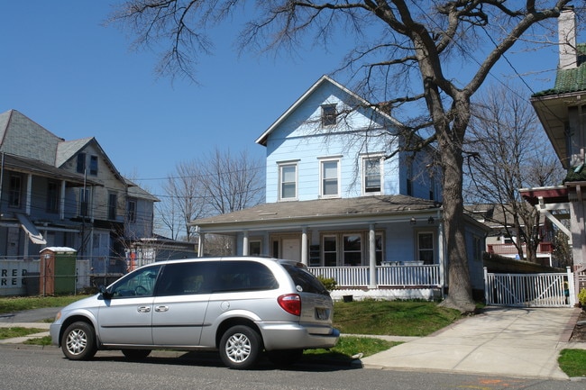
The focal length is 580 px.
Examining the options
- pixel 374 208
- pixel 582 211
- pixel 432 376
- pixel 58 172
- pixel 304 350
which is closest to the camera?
pixel 432 376

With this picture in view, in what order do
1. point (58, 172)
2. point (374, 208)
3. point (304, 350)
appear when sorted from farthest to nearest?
point (58, 172) → point (374, 208) → point (304, 350)

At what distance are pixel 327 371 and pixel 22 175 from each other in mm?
31343

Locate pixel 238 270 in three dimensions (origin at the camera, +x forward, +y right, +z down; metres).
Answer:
(9.42, -0.89, 1.24)

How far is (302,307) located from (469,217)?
49.3ft

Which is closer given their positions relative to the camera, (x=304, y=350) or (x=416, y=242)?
(x=304, y=350)

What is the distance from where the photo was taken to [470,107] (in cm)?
1791

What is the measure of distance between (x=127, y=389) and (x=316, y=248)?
1805cm

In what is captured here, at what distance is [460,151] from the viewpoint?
17.8m

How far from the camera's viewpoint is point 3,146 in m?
36.5

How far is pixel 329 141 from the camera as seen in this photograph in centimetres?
2533

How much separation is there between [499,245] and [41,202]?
134 feet

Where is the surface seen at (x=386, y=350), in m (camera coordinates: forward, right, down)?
(11.04, 1.78, 2.98)

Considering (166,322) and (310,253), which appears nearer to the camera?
(166,322)

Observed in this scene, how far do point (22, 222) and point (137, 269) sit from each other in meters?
26.7

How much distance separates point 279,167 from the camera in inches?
1040

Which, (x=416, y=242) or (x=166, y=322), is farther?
(x=416, y=242)

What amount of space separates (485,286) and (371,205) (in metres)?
5.23

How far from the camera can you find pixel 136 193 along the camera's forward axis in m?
46.5

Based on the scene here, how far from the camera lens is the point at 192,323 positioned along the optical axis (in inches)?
364

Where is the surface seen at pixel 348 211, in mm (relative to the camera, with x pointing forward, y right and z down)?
(22016, 2114, 619)

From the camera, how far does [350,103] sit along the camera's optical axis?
20.5 metres

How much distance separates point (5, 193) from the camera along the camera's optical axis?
34031mm
